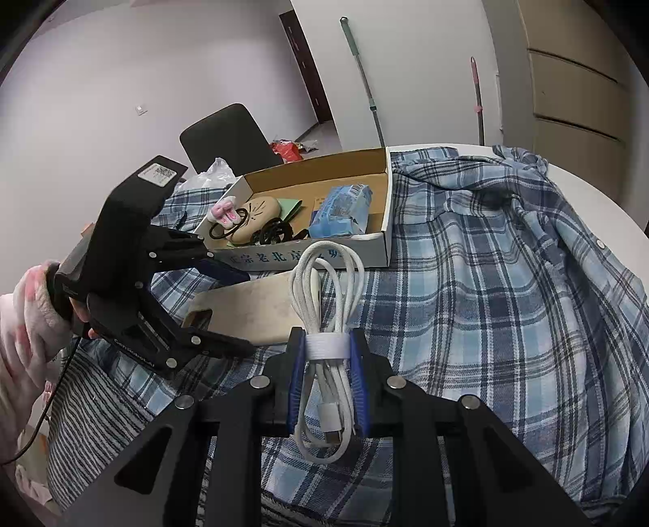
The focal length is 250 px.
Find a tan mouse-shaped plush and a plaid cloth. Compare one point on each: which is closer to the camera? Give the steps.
Tan mouse-shaped plush: at (262, 209), depth ≈ 30.1 cm
Plaid cloth: at (499, 299), depth ≈ 15.7 cm
Comparison: 15.7 < 30.1
Answer: plaid cloth
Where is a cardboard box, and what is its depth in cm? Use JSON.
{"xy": [307, 180], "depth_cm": 36.2}
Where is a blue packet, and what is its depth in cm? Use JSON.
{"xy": [343, 213], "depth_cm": 20.9}
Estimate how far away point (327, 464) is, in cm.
11.6
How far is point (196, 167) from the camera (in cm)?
99.2
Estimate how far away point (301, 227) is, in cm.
29.2
